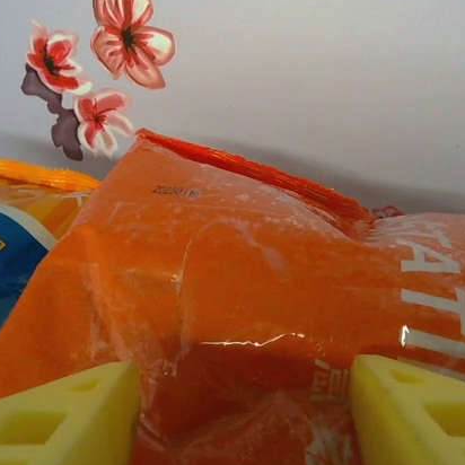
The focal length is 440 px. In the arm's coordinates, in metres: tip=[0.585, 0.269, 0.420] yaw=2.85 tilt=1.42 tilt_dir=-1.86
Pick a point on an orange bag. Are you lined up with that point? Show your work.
Orange bag: at (246, 274)
Going straight down, the gripper lands at: (245, 403)
Offset right in the image: about 0.001 m
Offset up in the image: about 0.025 m
Image right, in the arm's axes = (cos(yaw), sin(yaw)) = (cos(2.85), sin(2.85)) = (-0.958, 0.287)
Image up, in the arm's axes = (-sin(yaw), cos(yaw)) = (-0.287, -0.958)
Move = offset right * image right + offset up * image up = 0.001 * (-0.958, 0.287) + 0.025 * (-0.287, -0.958) = (-0.008, -0.024) m
New position = tip + move = (0.585, 0.269) + (-0.008, -0.024) = (0.577, 0.245) m
Length of the move = sqrt((-0.008)^2 + (-0.024)^2) = 0.025 m
Lined up (within 0.02 m)? 0.025 >= 0.02, so no
